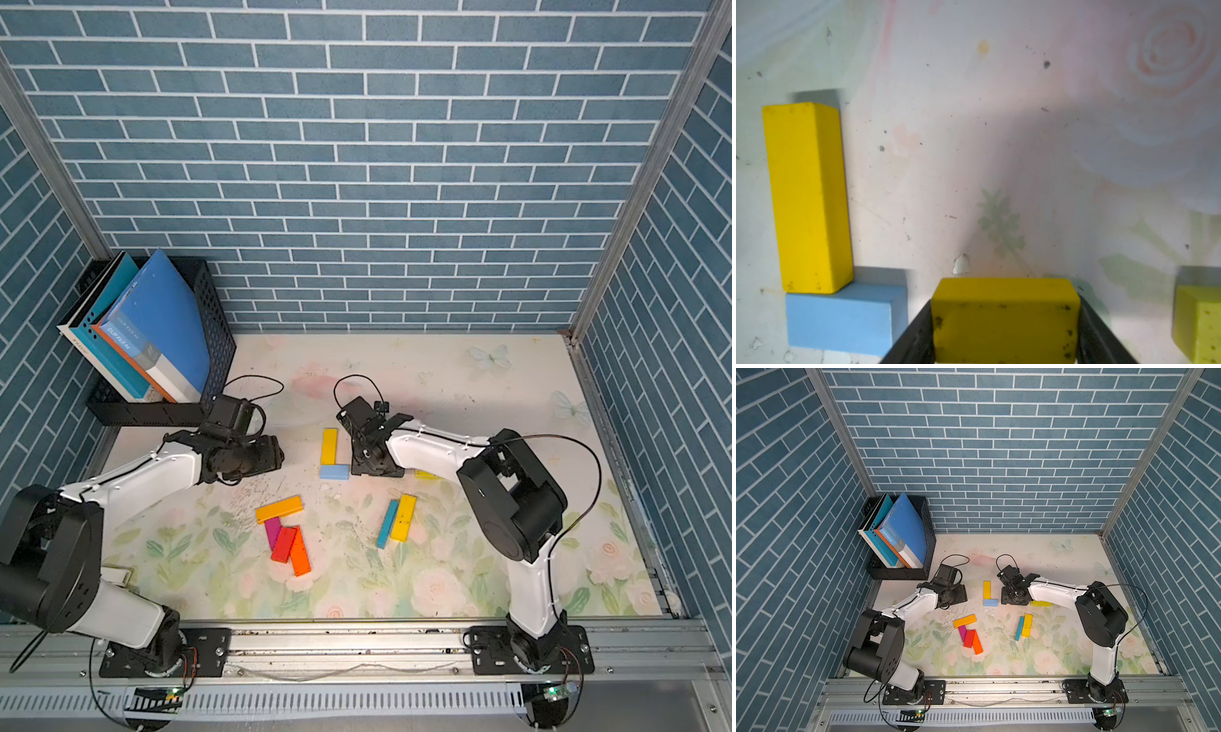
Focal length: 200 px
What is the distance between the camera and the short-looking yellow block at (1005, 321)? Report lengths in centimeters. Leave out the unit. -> 7.9
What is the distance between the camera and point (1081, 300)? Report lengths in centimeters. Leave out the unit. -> 8.4
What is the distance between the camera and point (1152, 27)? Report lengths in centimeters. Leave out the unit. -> 8.9
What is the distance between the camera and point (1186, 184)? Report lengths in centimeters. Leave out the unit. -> 8.9
